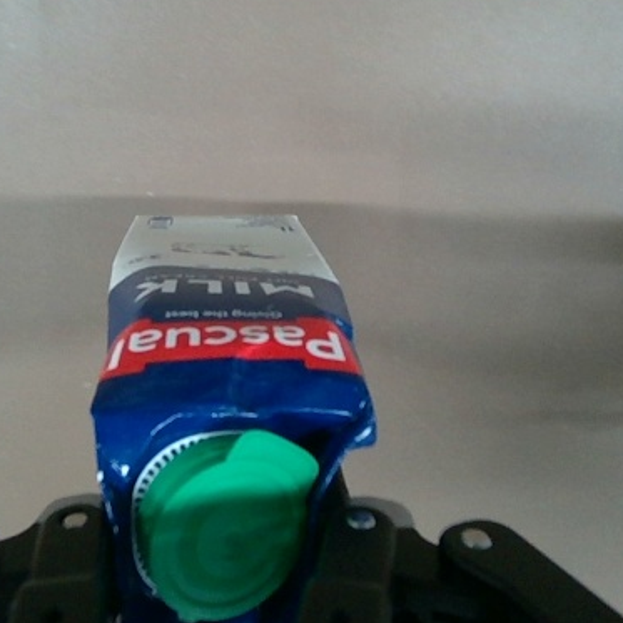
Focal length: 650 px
0.07 meters: is the green cap wider than that?
Answer: No
